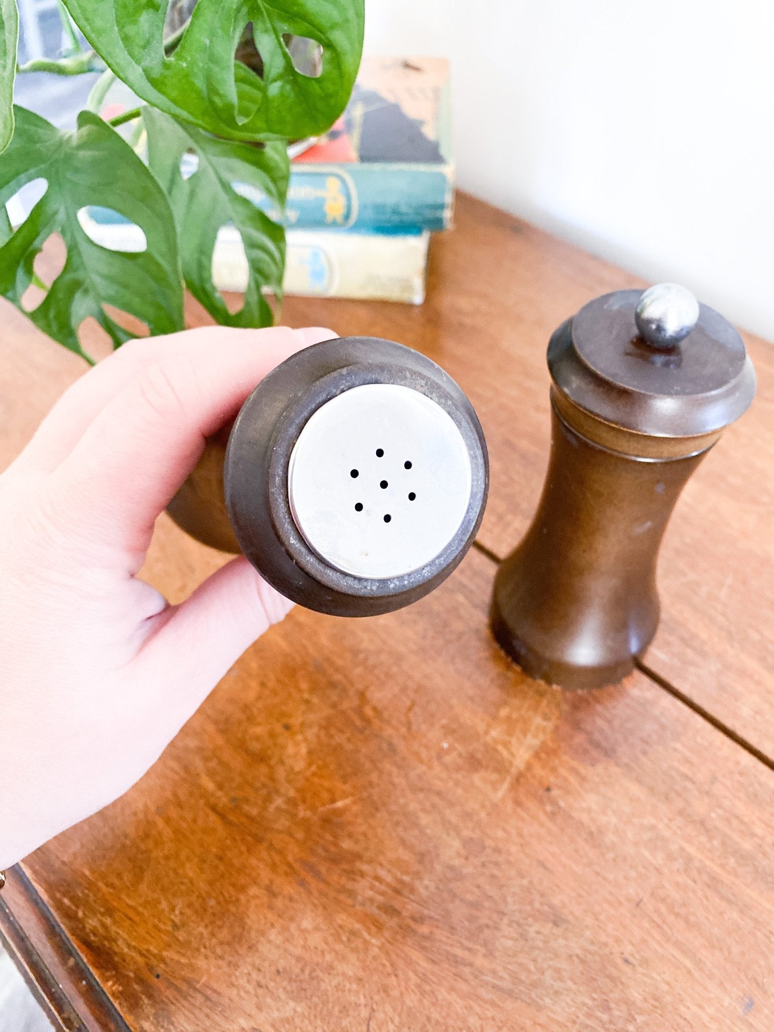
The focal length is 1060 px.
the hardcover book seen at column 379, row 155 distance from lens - 49 cm
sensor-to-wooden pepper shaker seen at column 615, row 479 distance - 32 cm
